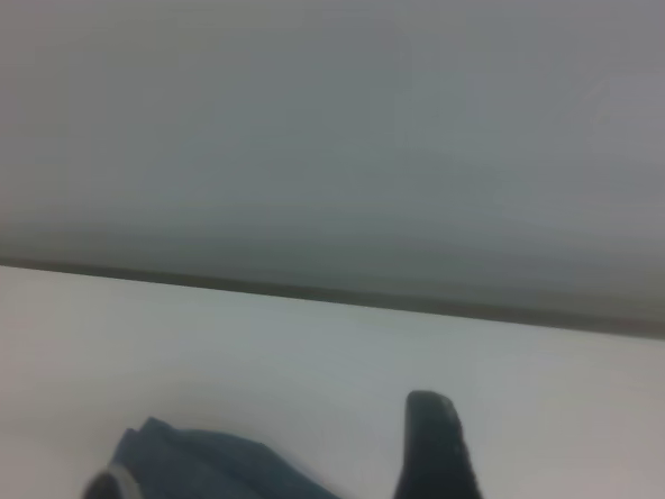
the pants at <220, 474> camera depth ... 0.66 metres
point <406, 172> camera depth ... 0.66 metres
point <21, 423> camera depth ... 0.76 metres
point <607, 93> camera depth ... 0.53 metres
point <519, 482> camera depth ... 0.61 metres
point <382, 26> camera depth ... 0.53 metres
